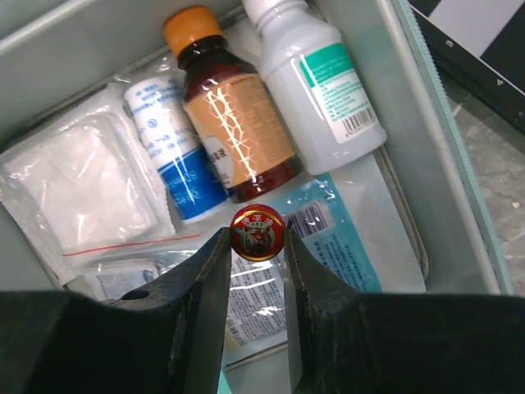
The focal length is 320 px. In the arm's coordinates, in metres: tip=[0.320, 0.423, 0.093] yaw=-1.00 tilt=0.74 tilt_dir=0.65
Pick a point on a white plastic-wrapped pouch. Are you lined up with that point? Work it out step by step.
White plastic-wrapped pouch: pixel (83, 189)
Going straight down, the gripper lands at: (257, 235)
Gap right in the image ≈ -0.111 m
Gap up in the image ≈ 0.016 m
Image right, in the arm's axes = (cos(yaw), sin(yaw)) = (cos(-1.00), sin(-1.00)) = (0.540, -0.841)
Image up, in the arm's axes = (-sin(yaw), cos(yaw)) = (0.841, 0.540)
Move = gap right × image right + gap up × image up = -0.111 × (0.540, -0.841) + 0.016 × (0.841, 0.540) = (-0.046, 0.102) m
Target = tip + move = (0.320, 0.423) + (-0.046, 0.102) = (0.274, 0.525) m
Distance to move = √((-0.046)² + 0.102²) = 0.112 m
Lined up (within 0.02 m)? 0.112 ≥ 0.02, so no
